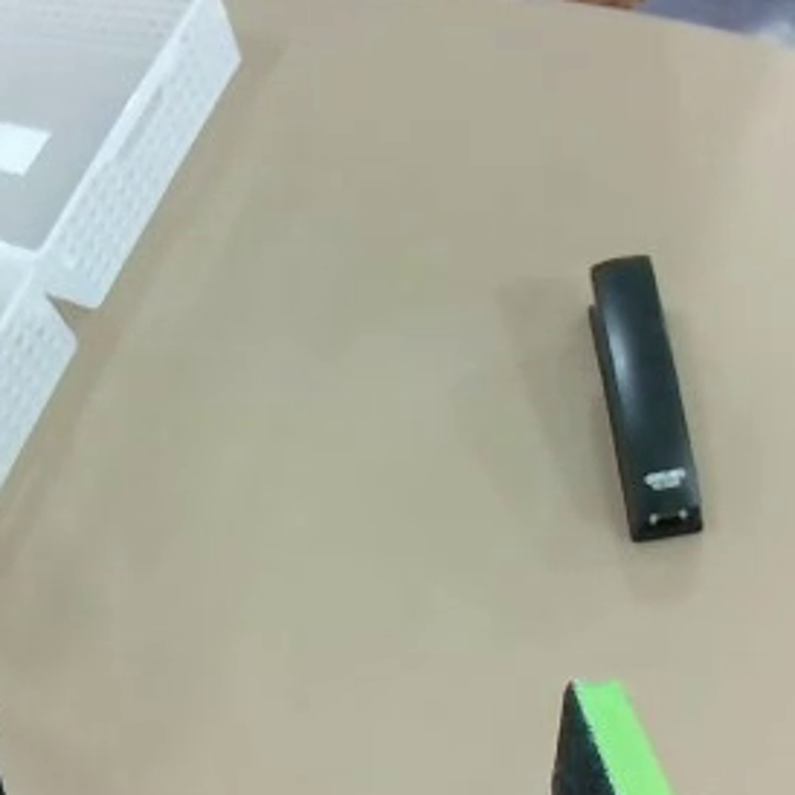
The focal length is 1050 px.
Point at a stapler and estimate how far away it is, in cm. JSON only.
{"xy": [642, 401], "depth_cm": 42.1}
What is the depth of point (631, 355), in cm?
42.6
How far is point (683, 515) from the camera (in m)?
0.41
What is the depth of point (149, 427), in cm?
54.9
